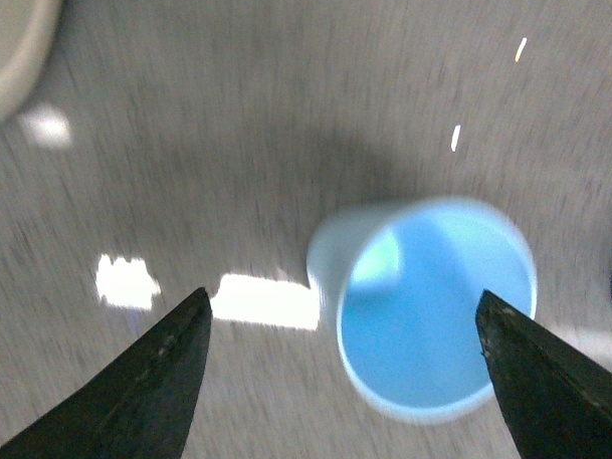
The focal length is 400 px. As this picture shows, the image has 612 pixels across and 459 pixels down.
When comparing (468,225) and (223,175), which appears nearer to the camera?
(468,225)

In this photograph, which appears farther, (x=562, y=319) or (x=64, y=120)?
(x=562, y=319)

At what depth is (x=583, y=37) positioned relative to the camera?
237 mm

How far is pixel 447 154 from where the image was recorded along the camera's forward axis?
221 mm

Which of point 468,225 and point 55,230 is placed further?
point 55,230

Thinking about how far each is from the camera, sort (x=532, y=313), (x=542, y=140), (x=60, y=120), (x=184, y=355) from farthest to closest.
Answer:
(x=542, y=140), (x=60, y=120), (x=532, y=313), (x=184, y=355)

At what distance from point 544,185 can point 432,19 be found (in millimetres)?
116

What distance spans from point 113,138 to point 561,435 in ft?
0.618

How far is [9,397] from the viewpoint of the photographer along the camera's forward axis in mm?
178

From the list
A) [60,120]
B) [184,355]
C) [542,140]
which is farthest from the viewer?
[542,140]

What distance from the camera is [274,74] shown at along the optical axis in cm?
19.5

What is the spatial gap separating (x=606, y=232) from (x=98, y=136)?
29.5 cm

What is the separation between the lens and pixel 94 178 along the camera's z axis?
0.179m

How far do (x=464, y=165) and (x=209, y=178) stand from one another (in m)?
0.139

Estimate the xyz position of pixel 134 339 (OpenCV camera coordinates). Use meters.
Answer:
(-0.082, 0.053, 0.190)

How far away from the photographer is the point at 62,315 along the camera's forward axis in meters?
0.181

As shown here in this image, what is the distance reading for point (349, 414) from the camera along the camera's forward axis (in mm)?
220

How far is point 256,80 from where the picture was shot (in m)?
0.193

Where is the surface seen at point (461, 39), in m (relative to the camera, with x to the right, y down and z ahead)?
(0.085, -0.103, 0.217)

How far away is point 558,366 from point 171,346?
0.073 meters

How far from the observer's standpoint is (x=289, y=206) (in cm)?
20.2

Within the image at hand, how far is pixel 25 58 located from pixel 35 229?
71 mm

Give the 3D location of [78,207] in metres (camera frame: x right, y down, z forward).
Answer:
(-0.102, -0.010, 0.179)
